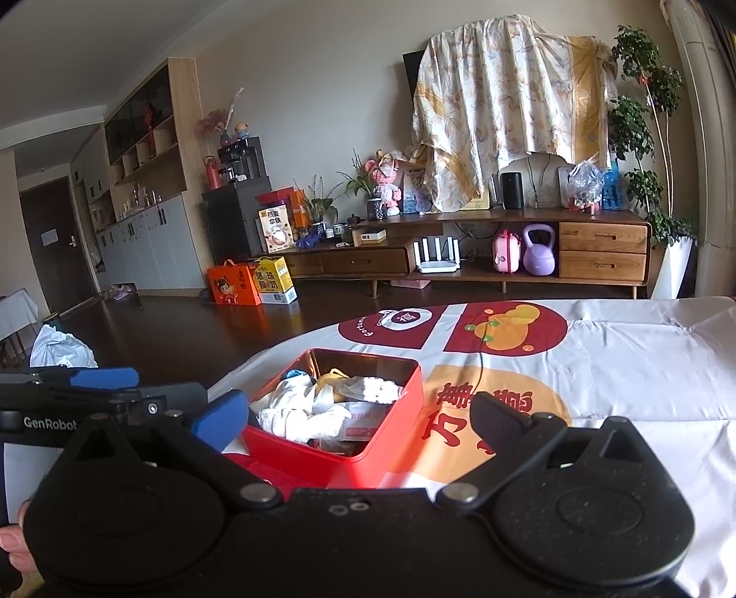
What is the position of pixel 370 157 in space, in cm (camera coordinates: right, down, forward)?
(6.2, -100.5, 204.9)

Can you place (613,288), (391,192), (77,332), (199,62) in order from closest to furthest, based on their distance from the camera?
(613,288) → (391,192) → (199,62) → (77,332)

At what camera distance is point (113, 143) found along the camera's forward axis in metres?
2.924

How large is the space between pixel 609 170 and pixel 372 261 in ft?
4.909

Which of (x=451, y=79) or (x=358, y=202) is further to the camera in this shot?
(x=358, y=202)

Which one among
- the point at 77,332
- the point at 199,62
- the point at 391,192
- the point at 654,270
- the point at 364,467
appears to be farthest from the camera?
the point at 77,332

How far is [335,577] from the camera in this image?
38 mm

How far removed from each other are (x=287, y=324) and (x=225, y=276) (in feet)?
2.637

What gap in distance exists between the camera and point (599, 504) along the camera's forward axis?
1.74 inches

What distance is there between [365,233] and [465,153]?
0.757 m

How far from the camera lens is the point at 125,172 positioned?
2984mm

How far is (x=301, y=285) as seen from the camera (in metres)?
2.524

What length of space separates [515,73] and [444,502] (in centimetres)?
200.8

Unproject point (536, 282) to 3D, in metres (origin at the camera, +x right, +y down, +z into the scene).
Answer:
(0.912, -0.166, 1.620)

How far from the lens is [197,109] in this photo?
7.934 feet

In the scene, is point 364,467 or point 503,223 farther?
point 503,223

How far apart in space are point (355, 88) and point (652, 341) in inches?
85.03

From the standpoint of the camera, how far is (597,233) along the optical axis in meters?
1.351

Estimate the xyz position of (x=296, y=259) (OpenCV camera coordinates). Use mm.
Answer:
(-432, -369, 2264)

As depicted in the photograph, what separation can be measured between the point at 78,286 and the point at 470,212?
5.096 metres

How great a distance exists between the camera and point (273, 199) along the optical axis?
2.370 m

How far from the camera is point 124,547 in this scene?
3.4 centimetres

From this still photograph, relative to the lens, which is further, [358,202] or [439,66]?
[358,202]
